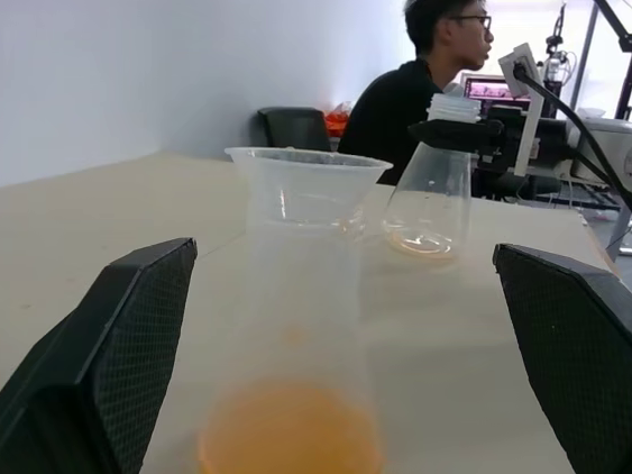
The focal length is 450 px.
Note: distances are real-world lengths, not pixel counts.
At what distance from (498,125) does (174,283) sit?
1.115 feet

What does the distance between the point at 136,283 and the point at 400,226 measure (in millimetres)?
427

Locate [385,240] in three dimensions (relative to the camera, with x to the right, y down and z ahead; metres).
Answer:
(0.079, 0.005, 0.501)

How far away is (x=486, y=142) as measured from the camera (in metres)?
0.37

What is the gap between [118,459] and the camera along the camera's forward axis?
0.06 m

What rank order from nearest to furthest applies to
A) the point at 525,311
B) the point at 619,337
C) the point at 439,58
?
1. the point at 619,337
2. the point at 525,311
3. the point at 439,58

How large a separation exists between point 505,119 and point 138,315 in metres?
0.37

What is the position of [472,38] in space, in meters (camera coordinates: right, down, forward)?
(0.366, -0.466, 1.022)

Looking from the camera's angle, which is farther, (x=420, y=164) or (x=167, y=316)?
(x=420, y=164)

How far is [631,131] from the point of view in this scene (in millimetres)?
336

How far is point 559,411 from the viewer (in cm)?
7.5

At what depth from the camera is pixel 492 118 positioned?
1.225 ft

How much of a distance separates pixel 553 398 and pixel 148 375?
0.226 feet

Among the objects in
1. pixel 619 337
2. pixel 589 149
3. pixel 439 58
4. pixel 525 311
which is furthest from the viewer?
pixel 439 58

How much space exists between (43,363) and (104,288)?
0.048 ft

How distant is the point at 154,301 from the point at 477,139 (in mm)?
351

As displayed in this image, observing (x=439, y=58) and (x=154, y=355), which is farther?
(x=439, y=58)

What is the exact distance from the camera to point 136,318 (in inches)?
2.67

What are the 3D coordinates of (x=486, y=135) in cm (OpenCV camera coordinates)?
(14.2, -8.5, 36.6)

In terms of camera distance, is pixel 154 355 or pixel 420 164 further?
pixel 420 164

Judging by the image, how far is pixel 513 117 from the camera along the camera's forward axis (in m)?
0.36

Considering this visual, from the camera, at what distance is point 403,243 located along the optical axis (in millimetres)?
482

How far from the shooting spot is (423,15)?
3.395ft
